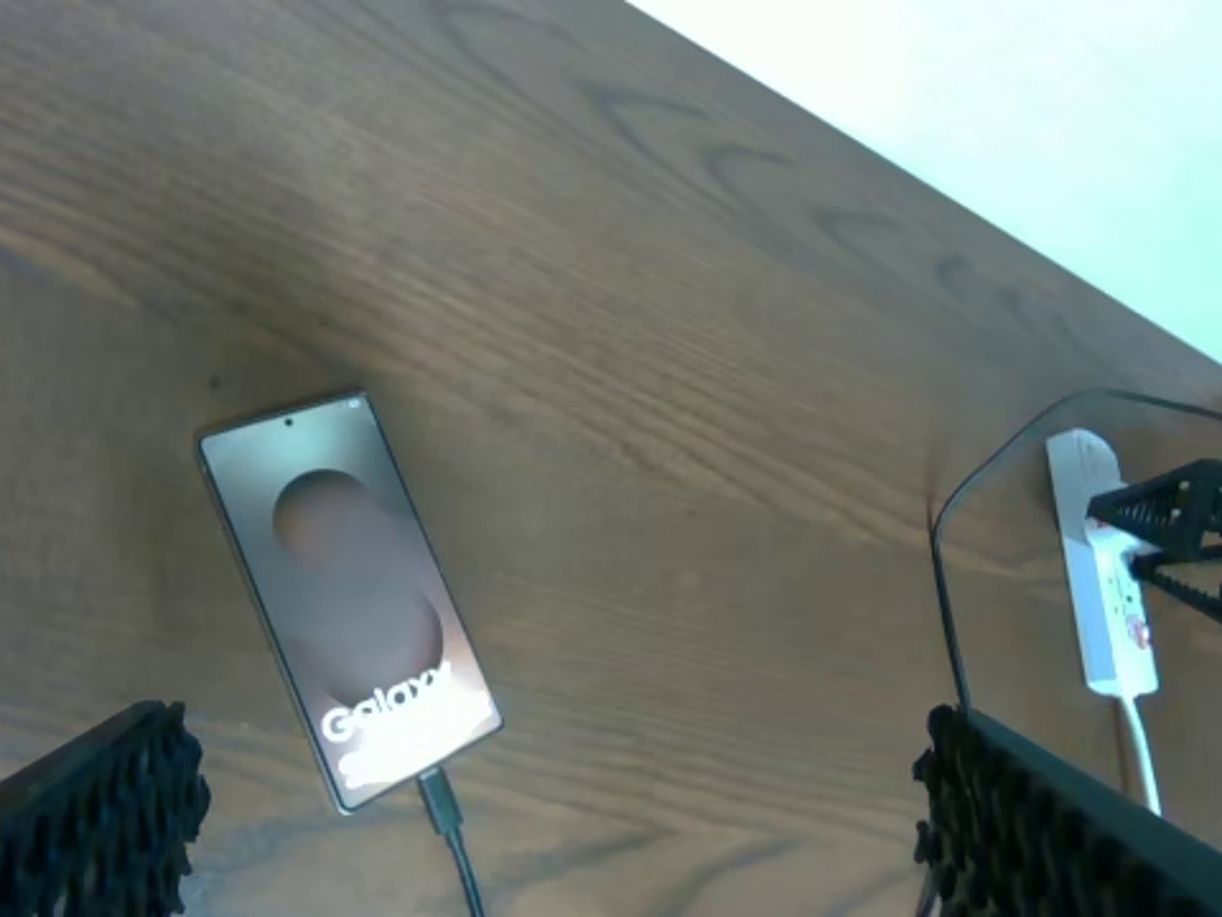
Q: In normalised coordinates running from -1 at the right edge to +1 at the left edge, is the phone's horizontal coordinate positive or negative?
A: positive
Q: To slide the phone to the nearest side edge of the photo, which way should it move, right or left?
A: left
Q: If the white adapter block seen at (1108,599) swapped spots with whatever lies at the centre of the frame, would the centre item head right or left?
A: right
